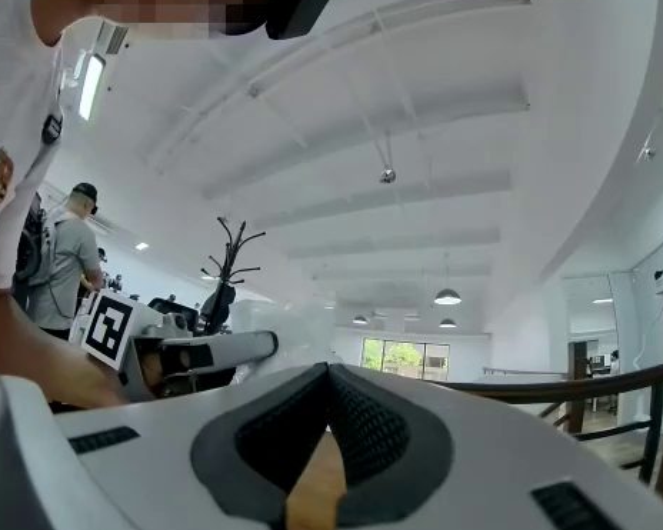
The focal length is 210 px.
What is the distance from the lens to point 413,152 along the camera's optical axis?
3164 mm

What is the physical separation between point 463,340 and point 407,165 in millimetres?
7479

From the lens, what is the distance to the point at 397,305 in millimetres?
8341

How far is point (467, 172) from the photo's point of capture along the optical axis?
10.751 feet

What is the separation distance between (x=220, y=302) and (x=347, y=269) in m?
6.10

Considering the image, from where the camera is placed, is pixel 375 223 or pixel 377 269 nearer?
pixel 375 223

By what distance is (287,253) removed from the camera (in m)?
7.21

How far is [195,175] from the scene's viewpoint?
162.64 inches

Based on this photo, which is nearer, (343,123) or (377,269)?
(343,123)

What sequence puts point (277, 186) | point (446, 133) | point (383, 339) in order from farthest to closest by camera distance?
1. point (383, 339)
2. point (277, 186)
3. point (446, 133)

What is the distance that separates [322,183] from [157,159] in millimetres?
3571

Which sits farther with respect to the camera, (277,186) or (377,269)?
(377,269)

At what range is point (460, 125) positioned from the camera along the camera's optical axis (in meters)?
2.49

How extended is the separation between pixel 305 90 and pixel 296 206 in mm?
2897

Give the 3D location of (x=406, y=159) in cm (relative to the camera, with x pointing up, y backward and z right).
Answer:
(179.6, -333.1, 129.2)

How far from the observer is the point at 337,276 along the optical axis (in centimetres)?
755.1

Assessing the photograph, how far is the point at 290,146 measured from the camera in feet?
11.13

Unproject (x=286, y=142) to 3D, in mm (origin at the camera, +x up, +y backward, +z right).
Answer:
(2099, -3307, -768)

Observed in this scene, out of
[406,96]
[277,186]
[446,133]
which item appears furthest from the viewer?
[277,186]

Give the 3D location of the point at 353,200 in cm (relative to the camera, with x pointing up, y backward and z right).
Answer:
(143.0, -464.5, 49.7)

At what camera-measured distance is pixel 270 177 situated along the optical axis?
4220 mm

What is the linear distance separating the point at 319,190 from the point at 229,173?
2.01 m

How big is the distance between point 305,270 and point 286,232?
2.18 m
